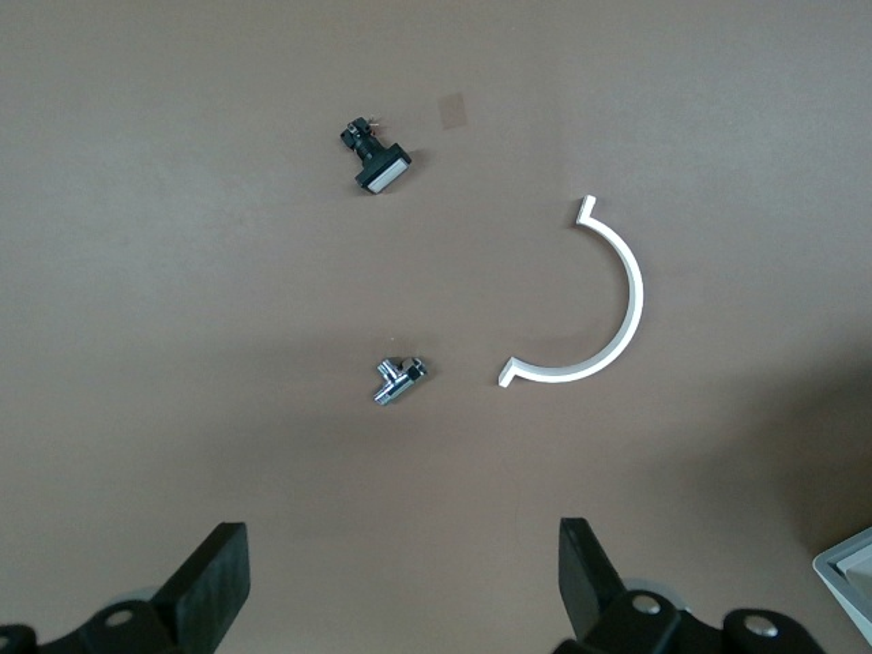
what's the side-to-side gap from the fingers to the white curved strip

8.1 cm to the right

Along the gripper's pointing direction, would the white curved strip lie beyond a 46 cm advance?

no

